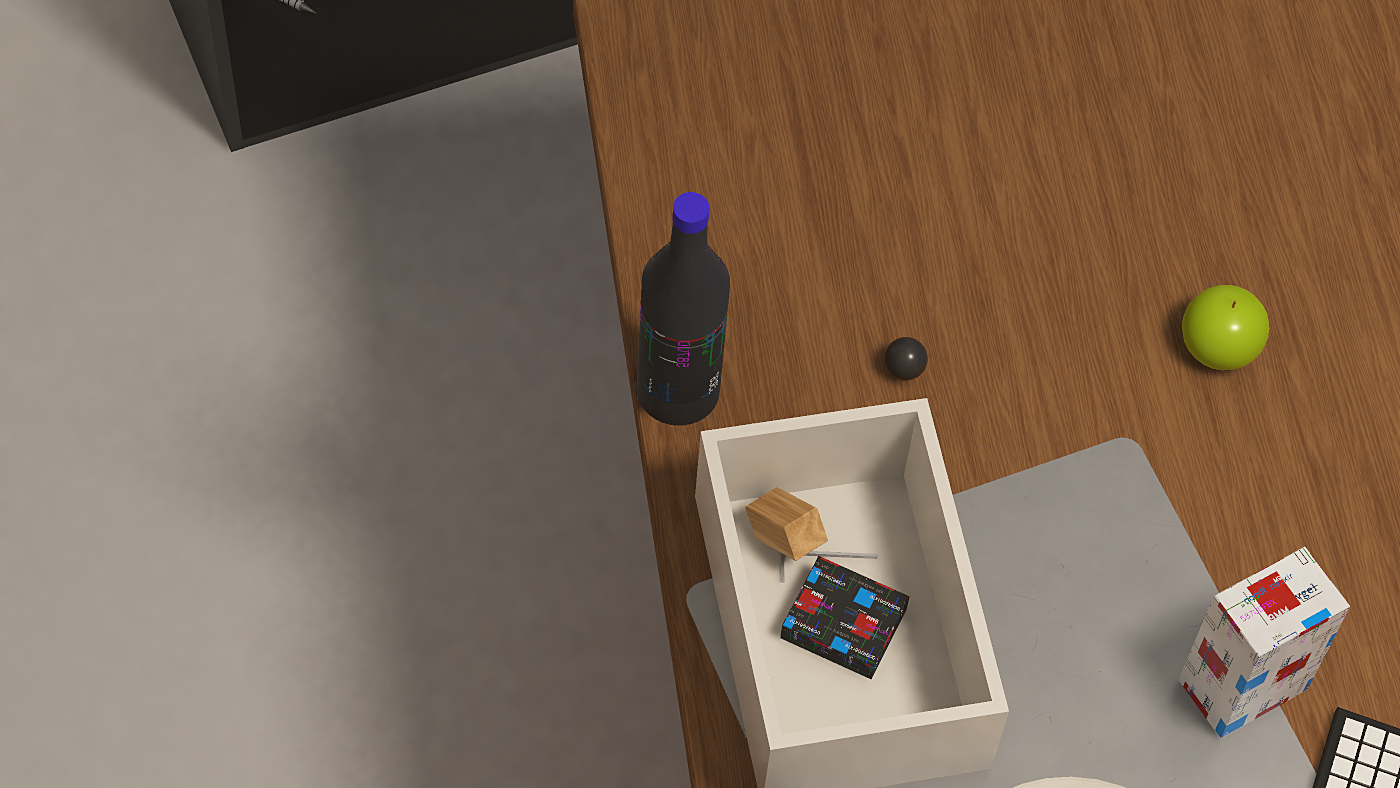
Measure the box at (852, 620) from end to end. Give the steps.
Actual size ≈ 8.8 cm
Opposite edges: (798, 596), (891, 638)
Size in pixels = sqrt((891 - 798)^2 + (638 - 596)^2) = 102 px
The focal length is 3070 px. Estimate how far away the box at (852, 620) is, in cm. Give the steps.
Distance from the camera = focal length * actual size / size in pixels = 3070 * 8.8 / 102 = 264.9 cm
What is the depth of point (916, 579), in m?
2.71
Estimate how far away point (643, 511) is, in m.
3.46
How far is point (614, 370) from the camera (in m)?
3.56
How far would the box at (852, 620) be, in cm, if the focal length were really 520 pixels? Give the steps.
Distance from the camera = focal length * actual size / size in pixels = 520 * 8.8 / 102 = 44.9 cm
